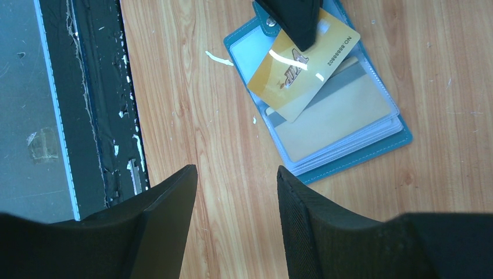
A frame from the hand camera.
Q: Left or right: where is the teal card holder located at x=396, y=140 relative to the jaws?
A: The answer is right.
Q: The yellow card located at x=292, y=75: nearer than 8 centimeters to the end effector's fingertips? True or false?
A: False
